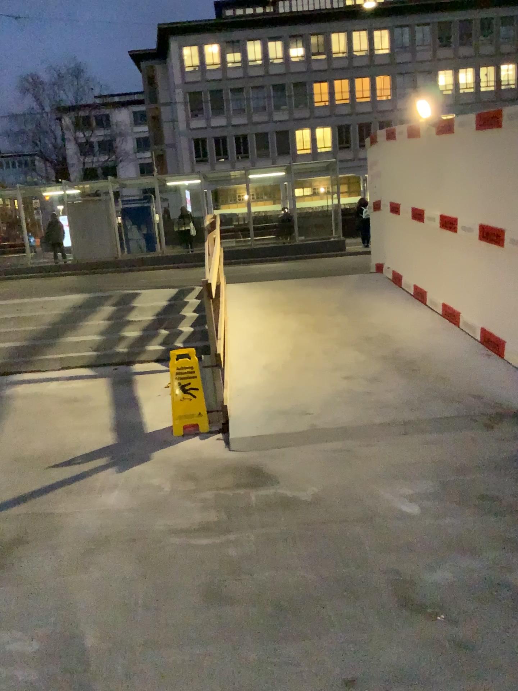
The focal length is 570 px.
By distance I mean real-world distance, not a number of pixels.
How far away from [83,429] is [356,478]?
235 cm

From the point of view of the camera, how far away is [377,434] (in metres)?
3.87

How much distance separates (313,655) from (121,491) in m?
1.70

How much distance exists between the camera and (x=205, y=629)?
2158 millimetres

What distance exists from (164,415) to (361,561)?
8.40 ft

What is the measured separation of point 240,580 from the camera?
243cm

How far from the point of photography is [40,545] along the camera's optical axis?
285 cm

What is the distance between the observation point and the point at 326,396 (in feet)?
15.0

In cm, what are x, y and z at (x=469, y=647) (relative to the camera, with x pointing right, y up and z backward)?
(73, -107, -198)

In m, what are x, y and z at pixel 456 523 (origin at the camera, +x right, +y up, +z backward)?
(0.95, -0.89, -2.74)

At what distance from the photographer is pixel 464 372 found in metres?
4.84

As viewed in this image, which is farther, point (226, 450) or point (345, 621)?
point (226, 450)

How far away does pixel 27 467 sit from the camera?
3881 mm

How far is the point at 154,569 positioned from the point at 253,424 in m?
1.71

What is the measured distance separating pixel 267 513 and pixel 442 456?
120 centimetres

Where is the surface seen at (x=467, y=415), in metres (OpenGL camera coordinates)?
(1.49, -0.55, -4.06)

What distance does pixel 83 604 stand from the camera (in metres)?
2.36

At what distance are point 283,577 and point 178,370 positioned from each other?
2320 millimetres

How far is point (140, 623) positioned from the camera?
222 centimetres
